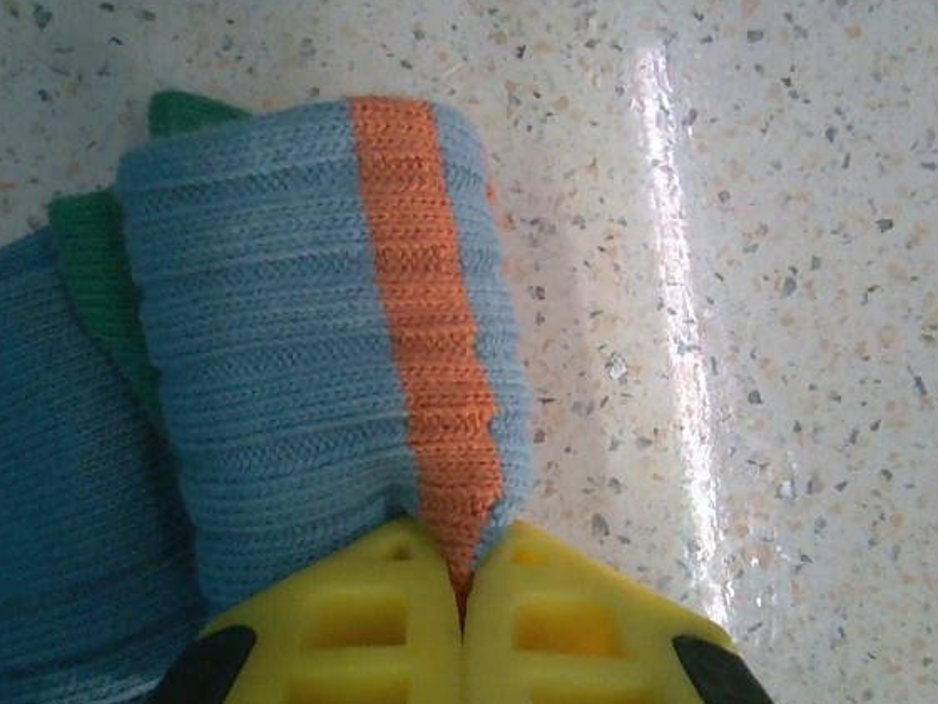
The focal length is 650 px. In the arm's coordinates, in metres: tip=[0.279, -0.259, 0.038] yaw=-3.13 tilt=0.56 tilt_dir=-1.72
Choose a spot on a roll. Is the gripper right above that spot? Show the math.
Roll: pixel (303, 358)
Going straight down, the gripper lands at: (448, 522)
Gap right in the image ≈ -0.021 m
Gap up in the image ≈ 0.029 m
Image right, in the arm's axes = (cos(yaw), sin(yaw)) = (cos(-3.13), sin(-3.13)) = (-1.000, -0.012)
Image up, in the arm's axes = (-sin(yaw), cos(yaw)) = (0.012, -1.000)
Move = gap right × image right + gap up × image up = -0.021 × (-1.000, -0.012) + 0.029 × (0.012, -1.000) = (0.021, -0.029) m
Target = tip + move = (0.279, -0.259) + (0.021, -0.029) = (0.300, -0.288) m
Length of the move = √(0.021² + (-0.029)²) = 0.036 m
Lined up (within 0.02 m)? 0.036 ≥ 0.02, so no
